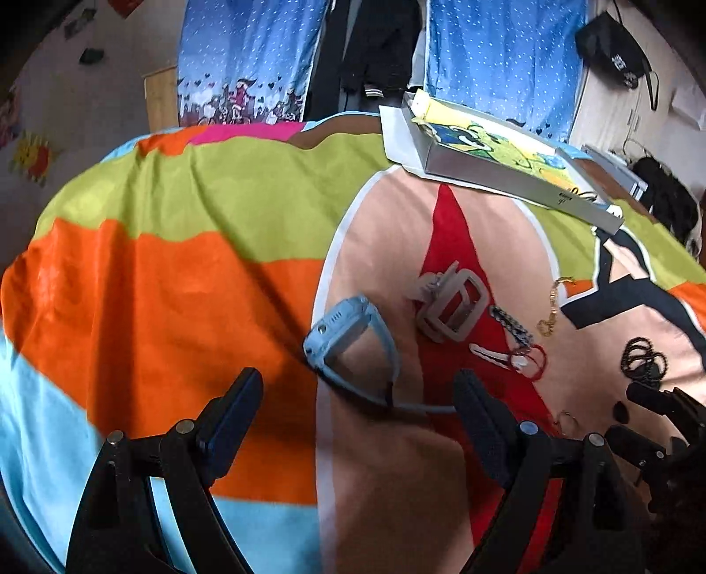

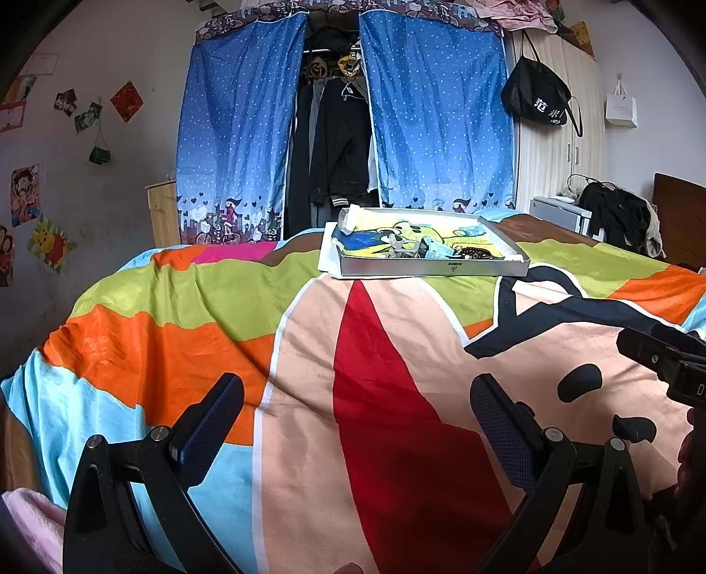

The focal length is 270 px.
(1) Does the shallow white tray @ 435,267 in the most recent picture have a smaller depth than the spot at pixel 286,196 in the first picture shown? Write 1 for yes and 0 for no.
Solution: 0
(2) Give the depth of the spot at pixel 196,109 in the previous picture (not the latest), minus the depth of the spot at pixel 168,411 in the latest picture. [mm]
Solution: 568 mm
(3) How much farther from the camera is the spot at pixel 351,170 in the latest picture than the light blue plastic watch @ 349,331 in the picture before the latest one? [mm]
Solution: 972 mm
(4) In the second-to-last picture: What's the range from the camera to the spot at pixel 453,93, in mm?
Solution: 726 mm
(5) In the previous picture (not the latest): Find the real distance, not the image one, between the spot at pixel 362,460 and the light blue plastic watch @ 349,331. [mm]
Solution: 79 mm
